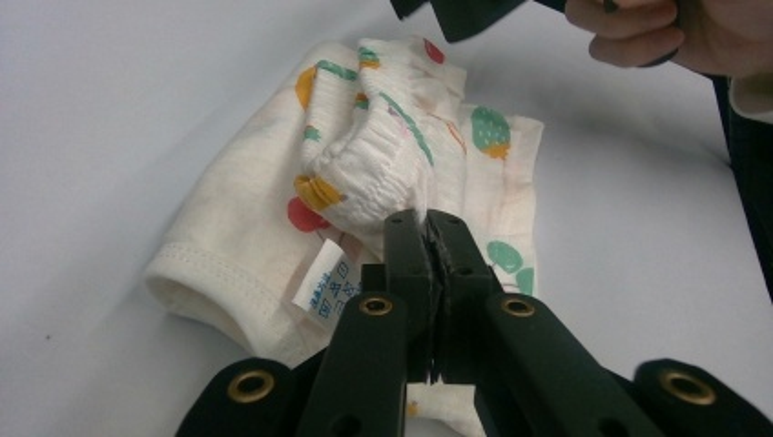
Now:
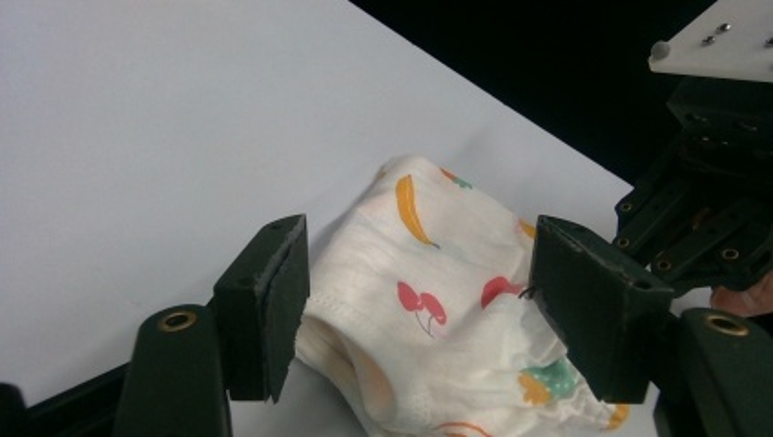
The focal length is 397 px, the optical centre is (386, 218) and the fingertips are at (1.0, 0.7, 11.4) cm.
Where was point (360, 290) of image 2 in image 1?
[226, 227]
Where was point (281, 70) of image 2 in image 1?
out of view
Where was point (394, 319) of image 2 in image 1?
[278, 252]
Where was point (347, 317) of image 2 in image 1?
[201, 268]
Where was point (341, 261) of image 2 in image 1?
[205, 196]
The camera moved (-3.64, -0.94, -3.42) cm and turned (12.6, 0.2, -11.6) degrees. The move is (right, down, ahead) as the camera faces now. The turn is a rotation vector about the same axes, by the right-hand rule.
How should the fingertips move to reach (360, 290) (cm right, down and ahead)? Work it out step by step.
In image 1: (226, 227)
Lens distortion: small
Without the rotation = (226, 227) rotated by (-12.6, -0.2, 11.6) degrees = (214, 282)
Shift in x = 214 − 360 = -146 px
Pixels from centre = 214 − 386 = -172 px
Depth = (focal length × move right − pixels from centre × move ahead) / shift = (397 × (-3.64) − (-172) × (-3.42)) / (-146) = (-1445.08 − 588.24) / (-146) = -2033.32 / (-146) = 13.9 cm
Right of the camera = (x − centre x) × depth / focal length = (360 − 386) × 13.9 / 397 = -0.9 cm
Down from the camera = (y − centre y) × depth / focal length = (290 − 218) × 13.9 / 397 = 2.5 cm
From the fingertips = (right, down, depth) − fingertips = (-0.9, 2.5, 13.9) − (1.0, 0.7, 11.4) = (-1.9, 1.8, 2.5) cm
Is that point where the fingertips would close? no
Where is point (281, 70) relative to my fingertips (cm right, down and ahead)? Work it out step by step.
In image 1: out of view, so can't triangulate
Estimated depth ≈ 28.7 cm
Right of the camera = (x − centre x) × depth / focal length = (281 − 386) × 28.7 / 397 = -7.6 cm
Down from the camera = (y − centre y) × depth / focal length = (70 − 218) × 28.7 / 397 = -10.7 cm
From the fingertips = (right, down, depth) − fingertips = (-7.6, -10.7, 28.7) − (1.0, 0.7, 11.4) = (-8.6, -11.4, 17.3) cm
Is that point where the fingertips would close? no
